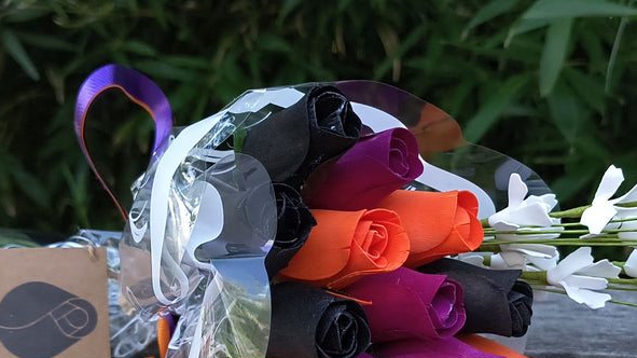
What's the depth to the white curling ribbon at x=172, y=168 (centimeters)? Approximately 45.4 cm
depth from camera for the crinkled plastic wrapping at x=231, y=248
Measure in centimeters. Approximately 44.2 cm
In three-dimensional space, how far apart are the white curling ribbon at x=172, y=168 and point x=198, y=208 (centimeters)? Approximately 2.2 cm
